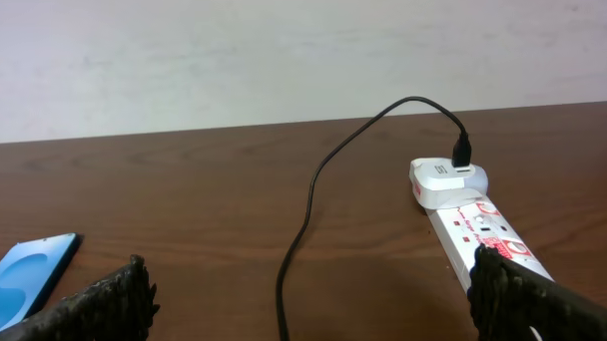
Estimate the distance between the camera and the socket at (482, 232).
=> Roughly 29.4 cm from the viewpoint.
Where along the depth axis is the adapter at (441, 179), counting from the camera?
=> 32.0 cm or so.
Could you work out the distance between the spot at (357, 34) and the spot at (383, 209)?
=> About 31.7 cm, straight-line.
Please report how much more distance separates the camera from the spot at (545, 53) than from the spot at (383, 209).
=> Something like 17.2 cm.
